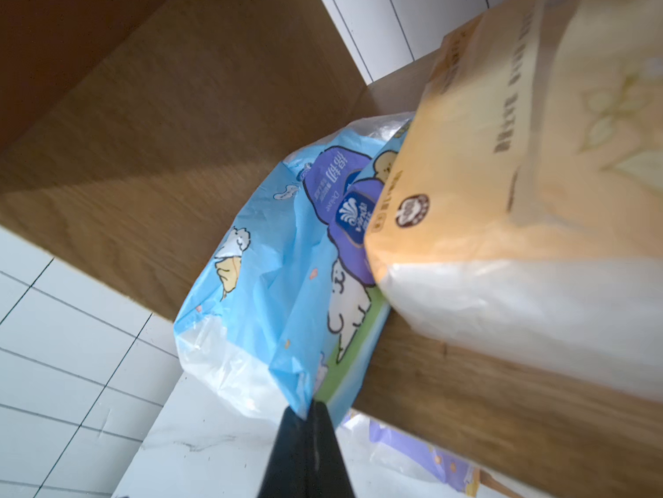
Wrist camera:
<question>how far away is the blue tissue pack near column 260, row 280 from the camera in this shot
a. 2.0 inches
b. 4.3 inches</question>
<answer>b</answer>
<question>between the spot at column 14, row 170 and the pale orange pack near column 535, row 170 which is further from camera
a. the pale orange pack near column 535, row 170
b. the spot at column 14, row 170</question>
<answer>b</answer>
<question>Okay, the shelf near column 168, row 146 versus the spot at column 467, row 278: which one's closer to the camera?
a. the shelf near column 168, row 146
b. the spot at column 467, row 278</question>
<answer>b</answer>
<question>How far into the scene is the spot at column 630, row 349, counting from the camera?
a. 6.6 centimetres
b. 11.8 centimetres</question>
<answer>a</answer>
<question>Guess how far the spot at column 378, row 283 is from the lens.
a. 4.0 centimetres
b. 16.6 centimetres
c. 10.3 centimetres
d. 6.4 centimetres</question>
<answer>c</answer>
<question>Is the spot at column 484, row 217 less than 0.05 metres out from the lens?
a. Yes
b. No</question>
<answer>b</answer>
